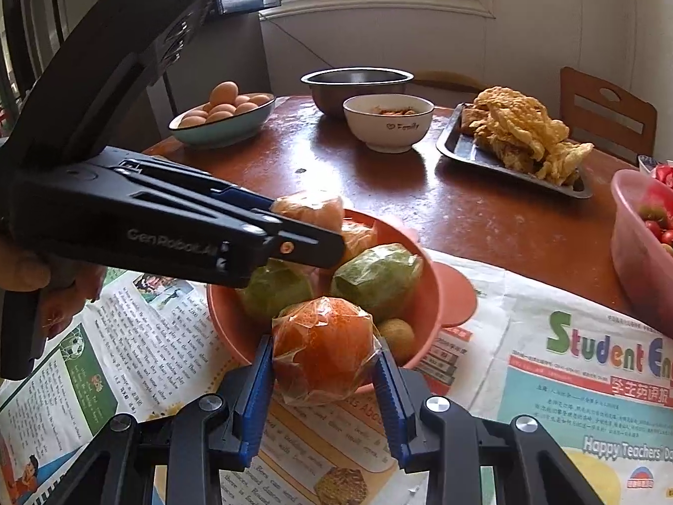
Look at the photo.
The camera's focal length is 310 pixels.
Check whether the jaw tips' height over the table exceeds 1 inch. yes
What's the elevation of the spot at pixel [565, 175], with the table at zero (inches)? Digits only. 0.9
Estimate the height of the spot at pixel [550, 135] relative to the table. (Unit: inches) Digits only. 2.4
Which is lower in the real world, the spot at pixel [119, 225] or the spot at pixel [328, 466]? spot at pixel [328, 466]
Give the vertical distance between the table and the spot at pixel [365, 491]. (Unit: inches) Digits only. 0.0
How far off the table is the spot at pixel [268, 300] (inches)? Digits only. 1.4
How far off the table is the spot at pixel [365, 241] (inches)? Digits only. 1.2
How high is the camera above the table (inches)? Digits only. 6.2
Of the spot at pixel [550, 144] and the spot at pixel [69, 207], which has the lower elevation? spot at pixel [550, 144]
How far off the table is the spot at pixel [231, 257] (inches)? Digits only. 3.9
